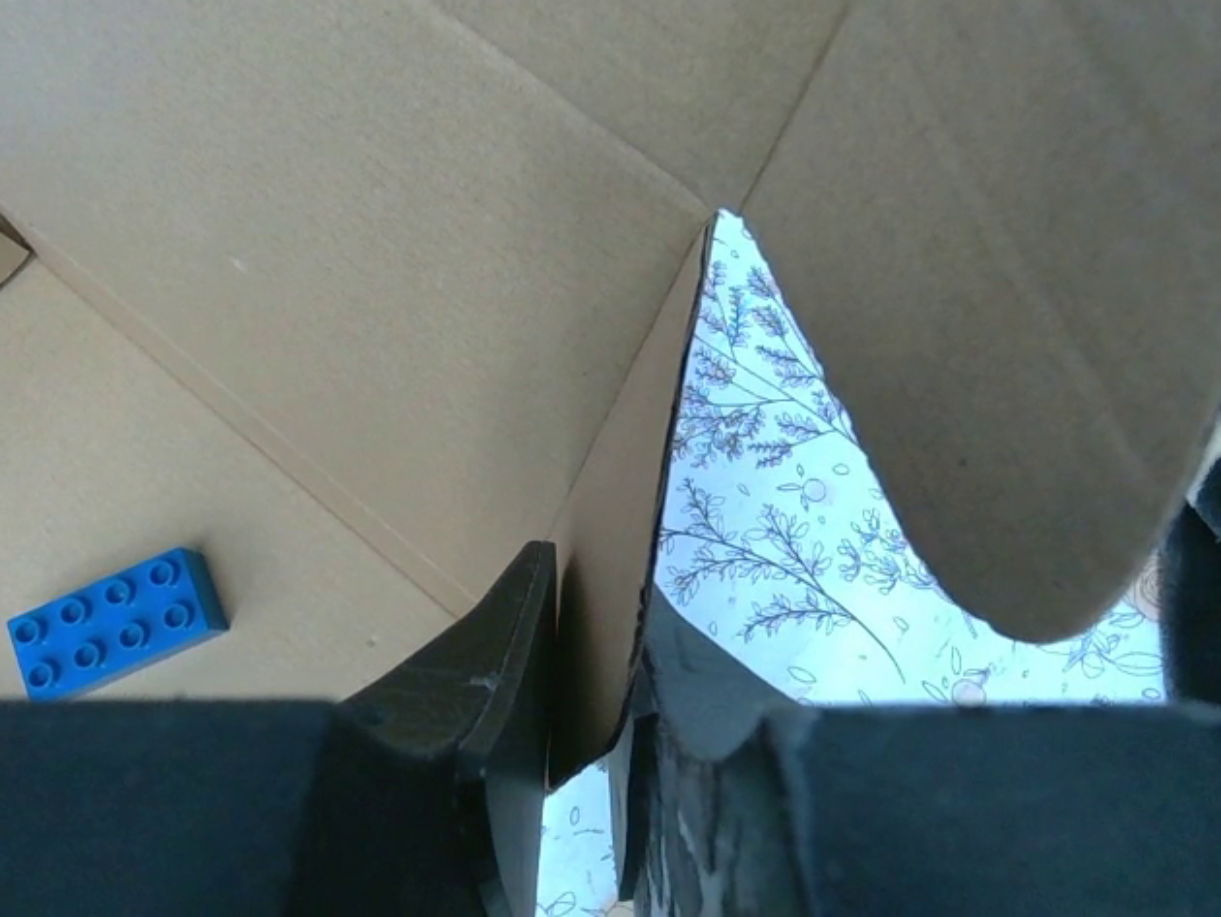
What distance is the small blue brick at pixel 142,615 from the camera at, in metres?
0.291

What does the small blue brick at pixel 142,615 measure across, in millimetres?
34

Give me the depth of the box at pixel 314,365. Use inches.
8.2

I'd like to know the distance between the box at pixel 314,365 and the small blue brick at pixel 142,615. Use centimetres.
14.3

